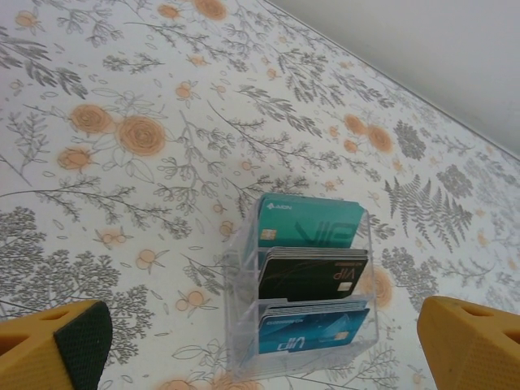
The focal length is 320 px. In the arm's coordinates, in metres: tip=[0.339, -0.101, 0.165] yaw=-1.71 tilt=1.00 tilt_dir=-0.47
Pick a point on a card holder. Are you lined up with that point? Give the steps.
Card holder: pixel (279, 336)
Spot straight below the gripper: (164, 341)
Gap right in the picture ≈ 0.069 m
Gap up in the picture ≈ 0.002 m
Picture right, in the arm's axes = (cos(yaw), sin(yaw)) = (cos(-1.71), sin(-1.71)) = (-0.139, -0.990)
Picture up, in the arm's axes = (-sin(yaw), cos(yaw)) = (0.990, -0.139)
Move = gap right * picture right + gap up * picture up = 0.069 * (-0.139, -0.990) + 0.002 * (0.990, -0.139) = (-0.008, -0.069) m
Target = tip + move = (0.339, -0.101) + (-0.008, -0.069) = (0.331, -0.170) m
Distance to move = sqrt((-0.008)^2 + (-0.069)^2) = 0.069 m
Lined up (within 0.02 m)? 0.069 >= 0.02, so no
